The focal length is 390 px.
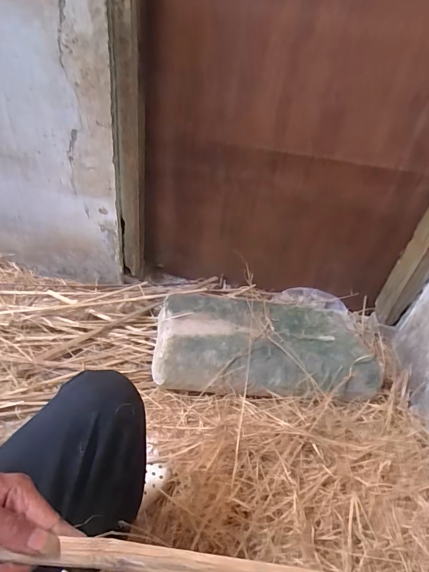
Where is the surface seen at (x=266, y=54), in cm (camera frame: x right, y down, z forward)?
(11.6, -53.8, 98.1)

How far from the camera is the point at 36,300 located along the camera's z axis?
4.066 ft

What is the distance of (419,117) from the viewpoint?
1.008 meters

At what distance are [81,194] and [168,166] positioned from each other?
272mm

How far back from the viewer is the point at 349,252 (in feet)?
4.116

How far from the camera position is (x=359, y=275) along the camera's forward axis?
1.296 metres

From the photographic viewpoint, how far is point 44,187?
115.8cm

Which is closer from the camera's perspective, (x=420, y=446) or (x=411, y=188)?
(x=420, y=446)

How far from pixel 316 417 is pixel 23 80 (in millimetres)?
1092

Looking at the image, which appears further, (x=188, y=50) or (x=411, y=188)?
(x=411, y=188)

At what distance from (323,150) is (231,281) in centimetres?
49.6

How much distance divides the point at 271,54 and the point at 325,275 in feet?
2.150

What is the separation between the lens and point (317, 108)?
3.368ft

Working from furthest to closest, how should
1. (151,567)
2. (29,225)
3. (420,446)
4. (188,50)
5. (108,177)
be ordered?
(29,225) → (108,177) → (188,50) → (420,446) → (151,567)

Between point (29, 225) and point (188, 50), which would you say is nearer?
point (188, 50)

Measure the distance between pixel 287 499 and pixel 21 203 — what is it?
1118 millimetres

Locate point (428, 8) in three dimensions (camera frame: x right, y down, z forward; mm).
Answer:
(469, -606, 950)

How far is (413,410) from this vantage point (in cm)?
102.0

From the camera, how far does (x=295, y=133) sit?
106.3 centimetres

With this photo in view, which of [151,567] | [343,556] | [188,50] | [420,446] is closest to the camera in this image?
[151,567]

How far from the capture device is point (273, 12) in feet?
3.029

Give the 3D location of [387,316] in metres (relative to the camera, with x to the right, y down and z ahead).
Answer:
(0.551, 0.111, 1.283)

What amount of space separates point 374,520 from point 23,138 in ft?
4.084
